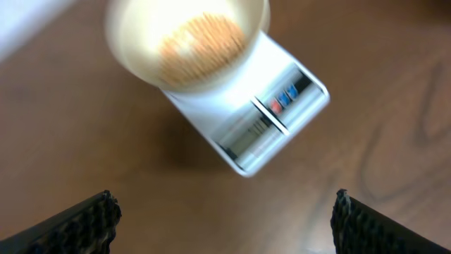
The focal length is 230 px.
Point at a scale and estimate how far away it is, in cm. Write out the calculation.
Position in the image: (248, 116)
Edges: (203, 137), (291, 56)
Size in the image = √((291 - 203)² + (137 - 56)²) = 120 px
Physical size ≈ 15.6 cm
Distance from the camera = focal length · physical size / size in the image = 230 · 15.6 / 120 = 29.9 cm
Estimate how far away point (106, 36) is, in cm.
38.2
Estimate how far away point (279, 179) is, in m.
0.28
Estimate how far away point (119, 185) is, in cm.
30.5
